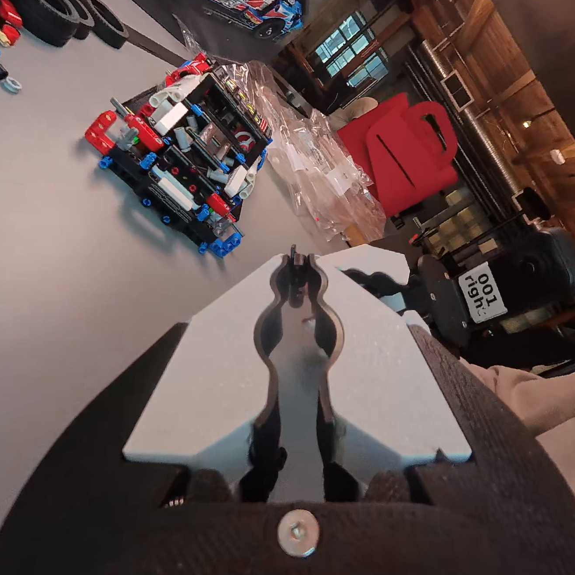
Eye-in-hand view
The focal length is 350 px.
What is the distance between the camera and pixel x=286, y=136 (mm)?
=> approx. 529 mm
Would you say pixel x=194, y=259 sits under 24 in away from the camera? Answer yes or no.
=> yes
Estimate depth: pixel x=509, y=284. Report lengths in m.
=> approx. 0.238 m
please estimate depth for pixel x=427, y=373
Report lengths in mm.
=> approx. 80 mm
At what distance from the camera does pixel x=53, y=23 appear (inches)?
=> approx. 9.7 in
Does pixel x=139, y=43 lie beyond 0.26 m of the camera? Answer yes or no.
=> yes
